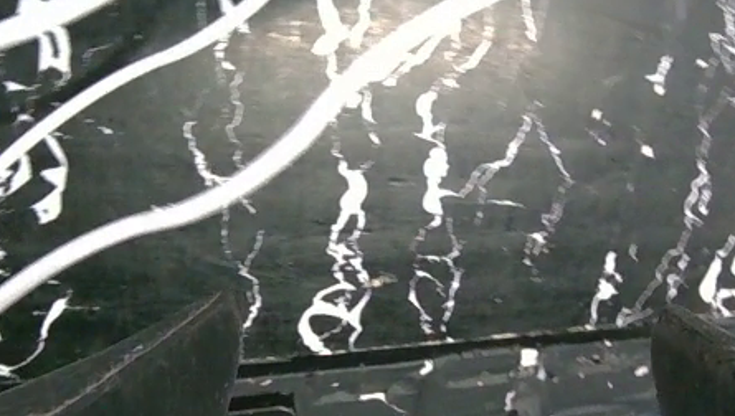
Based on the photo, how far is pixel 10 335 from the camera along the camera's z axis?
27.8 centimetres

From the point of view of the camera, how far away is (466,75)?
0.27m

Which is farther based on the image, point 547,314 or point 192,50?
point 547,314

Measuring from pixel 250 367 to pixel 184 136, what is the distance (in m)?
0.11

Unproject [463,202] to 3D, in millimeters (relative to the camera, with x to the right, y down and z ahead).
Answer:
(40, -2, 294)

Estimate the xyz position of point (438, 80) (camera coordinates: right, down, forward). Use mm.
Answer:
(27, -47, 265)

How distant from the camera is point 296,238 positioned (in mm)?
285

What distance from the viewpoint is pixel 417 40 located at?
0.26m

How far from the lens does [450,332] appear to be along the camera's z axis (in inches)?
12.92

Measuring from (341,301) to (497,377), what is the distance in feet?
0.33

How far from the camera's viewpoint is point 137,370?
0.10 m

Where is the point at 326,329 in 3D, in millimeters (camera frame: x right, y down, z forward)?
(-17, 52, 310)

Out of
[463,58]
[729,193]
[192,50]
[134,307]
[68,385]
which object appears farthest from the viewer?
[729,193]

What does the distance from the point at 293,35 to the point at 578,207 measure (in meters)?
0.15

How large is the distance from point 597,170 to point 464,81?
0.255 feet

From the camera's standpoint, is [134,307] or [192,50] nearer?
[192,50]

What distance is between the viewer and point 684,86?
0.952 feet

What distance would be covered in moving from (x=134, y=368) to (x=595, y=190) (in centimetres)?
24.4

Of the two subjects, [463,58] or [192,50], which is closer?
[192,50]

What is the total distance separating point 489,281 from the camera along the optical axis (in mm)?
318

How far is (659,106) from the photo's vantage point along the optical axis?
0.29 metres

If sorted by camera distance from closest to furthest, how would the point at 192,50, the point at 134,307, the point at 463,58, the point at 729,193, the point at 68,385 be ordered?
the point at 68,385, the point at 192,50, the point at 463,58, the point at 134,307, the point at 729,193
